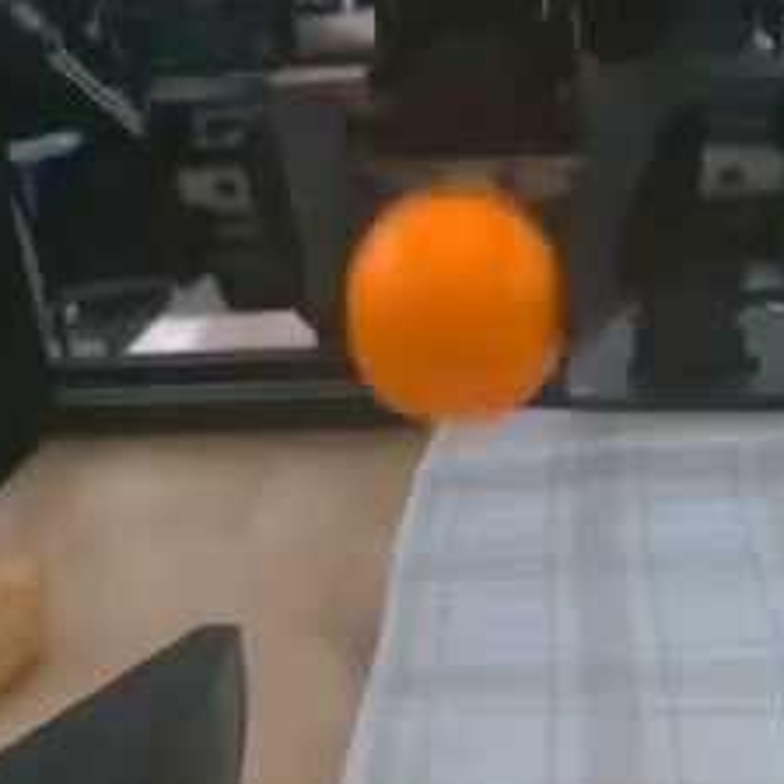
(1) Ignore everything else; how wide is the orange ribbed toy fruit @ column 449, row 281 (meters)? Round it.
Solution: 0.05 meters
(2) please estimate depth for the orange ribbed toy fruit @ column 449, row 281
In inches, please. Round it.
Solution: 10 inches
